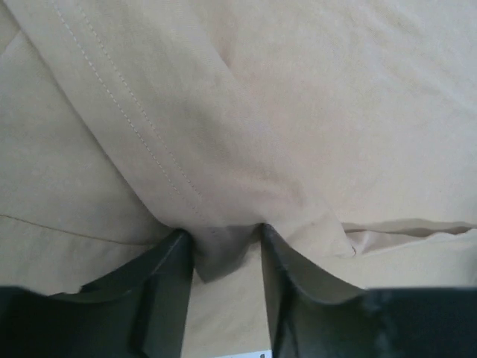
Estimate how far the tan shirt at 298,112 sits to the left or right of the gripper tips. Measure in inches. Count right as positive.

1.6

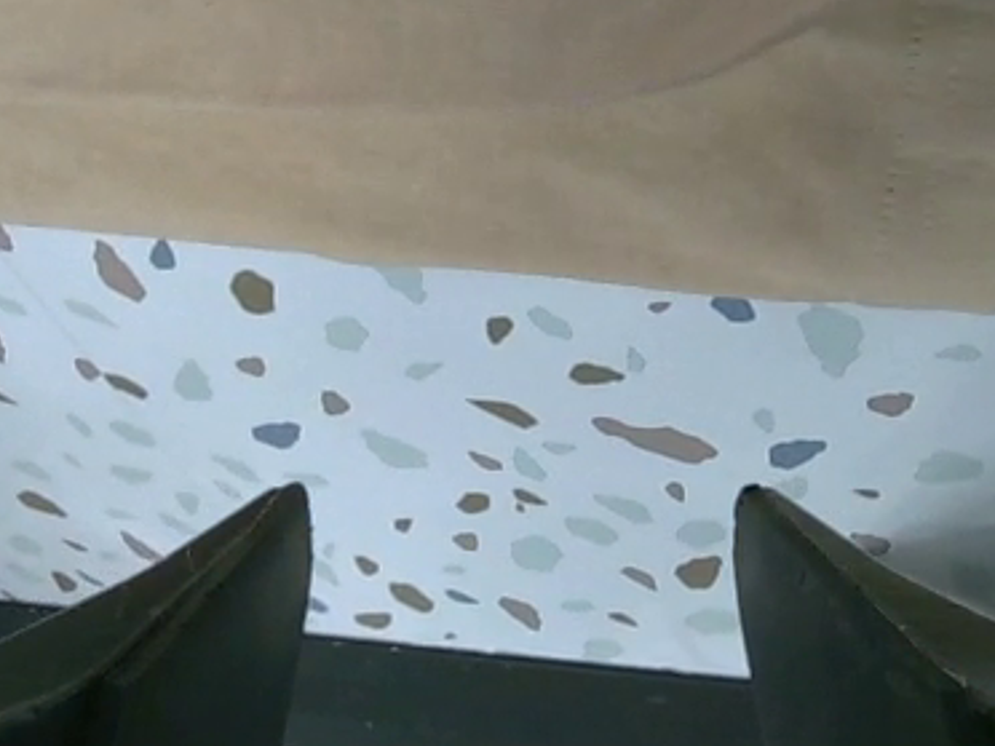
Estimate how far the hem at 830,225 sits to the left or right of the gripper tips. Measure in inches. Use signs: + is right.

2.3

